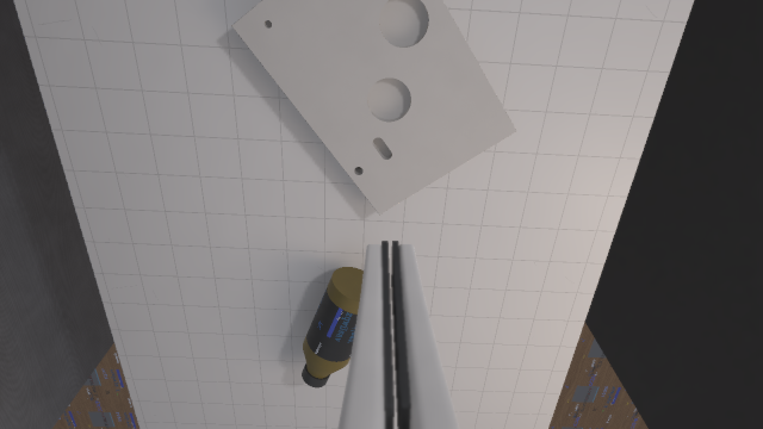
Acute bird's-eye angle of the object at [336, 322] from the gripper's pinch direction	68 deg
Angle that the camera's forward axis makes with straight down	28 deg
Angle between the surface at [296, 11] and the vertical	90 deg
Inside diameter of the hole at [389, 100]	4cm
